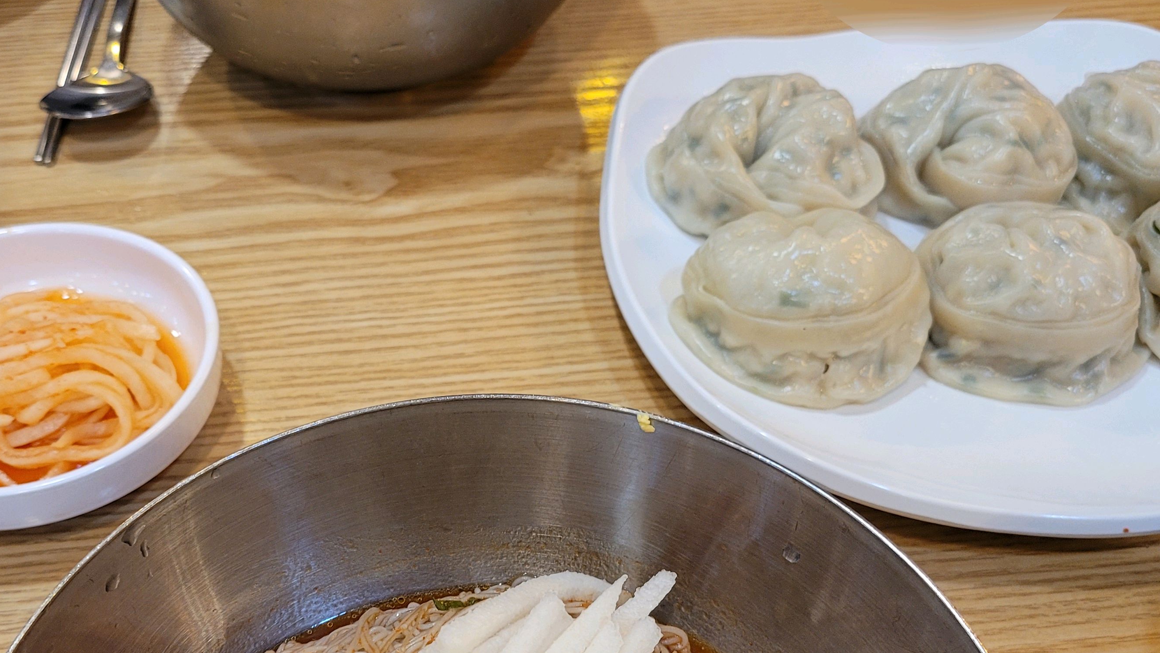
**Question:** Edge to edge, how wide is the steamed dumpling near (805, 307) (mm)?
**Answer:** Around 55 mm across.

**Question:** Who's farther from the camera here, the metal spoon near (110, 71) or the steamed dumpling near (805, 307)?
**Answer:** The metal spoon is further away.

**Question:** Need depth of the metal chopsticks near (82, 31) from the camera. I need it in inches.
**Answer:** The camera is 20.7 in from the metal chopsticks near (82, 31).

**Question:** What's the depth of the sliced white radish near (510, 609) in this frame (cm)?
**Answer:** The depth is 33.3 cm.

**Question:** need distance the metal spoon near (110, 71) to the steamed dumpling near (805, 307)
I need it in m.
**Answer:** Best guess: 0.267 m.

